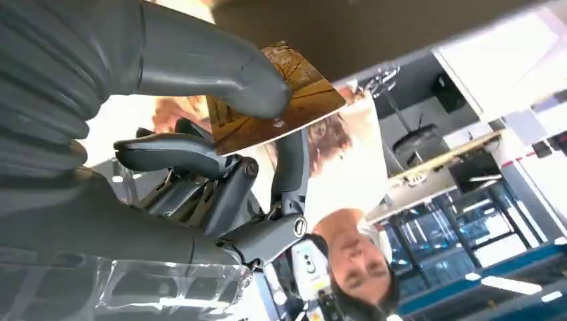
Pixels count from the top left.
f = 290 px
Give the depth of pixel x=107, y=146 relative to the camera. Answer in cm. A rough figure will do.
approx. 58 cm
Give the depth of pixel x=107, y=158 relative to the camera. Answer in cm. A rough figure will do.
approx. 62 cm
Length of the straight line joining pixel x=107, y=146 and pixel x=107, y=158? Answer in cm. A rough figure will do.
approx. 5 cm
